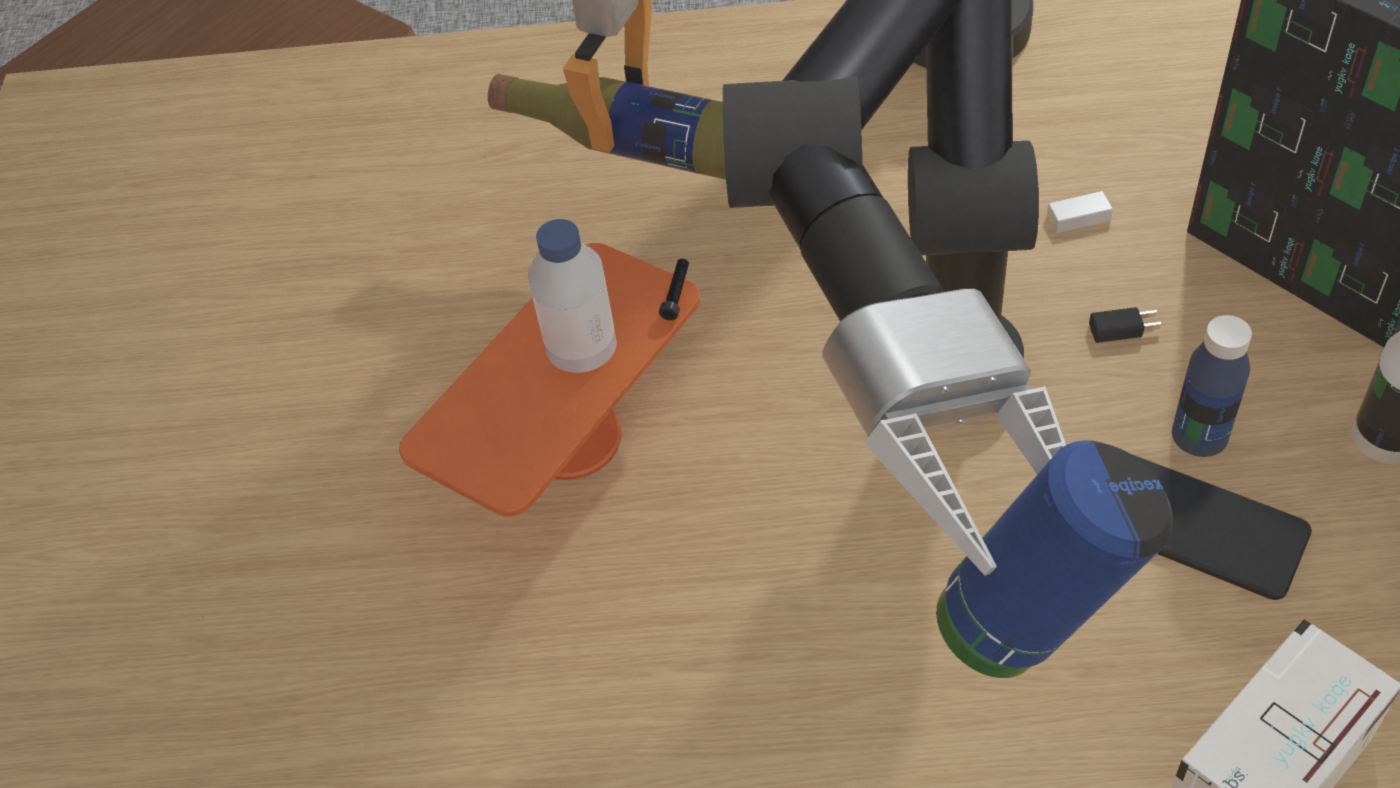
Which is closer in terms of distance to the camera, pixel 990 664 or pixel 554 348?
pixel 990 664

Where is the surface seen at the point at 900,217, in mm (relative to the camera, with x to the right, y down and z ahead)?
(175, -154, 1355)

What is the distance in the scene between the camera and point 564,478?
120.3 centimetres

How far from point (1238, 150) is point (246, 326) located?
830mm

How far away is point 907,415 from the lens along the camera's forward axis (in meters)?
0.842

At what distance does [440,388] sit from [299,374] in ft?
0.406

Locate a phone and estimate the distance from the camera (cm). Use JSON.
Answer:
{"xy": [1231, 535], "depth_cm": 111.9}

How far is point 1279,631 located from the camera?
1.078 metres

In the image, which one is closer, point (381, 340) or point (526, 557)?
point (526, 557)

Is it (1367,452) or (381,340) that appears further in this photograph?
(381,340)

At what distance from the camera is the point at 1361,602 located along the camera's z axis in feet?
3.565

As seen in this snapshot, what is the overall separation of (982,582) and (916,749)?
26.5 centimetres

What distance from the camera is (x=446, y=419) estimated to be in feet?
3.734

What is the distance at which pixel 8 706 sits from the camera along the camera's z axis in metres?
1.121

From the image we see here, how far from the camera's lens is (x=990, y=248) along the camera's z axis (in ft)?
3.537

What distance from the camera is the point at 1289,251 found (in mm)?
1239

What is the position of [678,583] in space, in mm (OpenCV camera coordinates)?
(-16, 139, 1141)

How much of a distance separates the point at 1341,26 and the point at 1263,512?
0.346m
